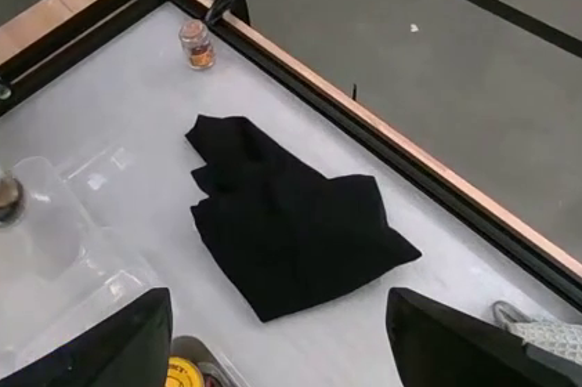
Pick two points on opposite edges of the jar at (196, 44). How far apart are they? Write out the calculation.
Physical size: about 6.3 cm
Edge pixels: (189, 21), (205, 68)
Size in the image = sqrt((205 - 189)^2 + (68 - 21)^2) = 50 px
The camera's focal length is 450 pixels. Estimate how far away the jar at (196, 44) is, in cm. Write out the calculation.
Distance = focal length * physical size / size in the image = 450 * 6.3 / 50 = 56.7 cm
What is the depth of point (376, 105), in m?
1.643
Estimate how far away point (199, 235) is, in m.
0.521
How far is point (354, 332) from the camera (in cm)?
45.0
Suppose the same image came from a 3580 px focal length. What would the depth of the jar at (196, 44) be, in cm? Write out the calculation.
Distance = focal length * physical size / size in the image = 3580 * 6.3 / 50 = 451.1 cm
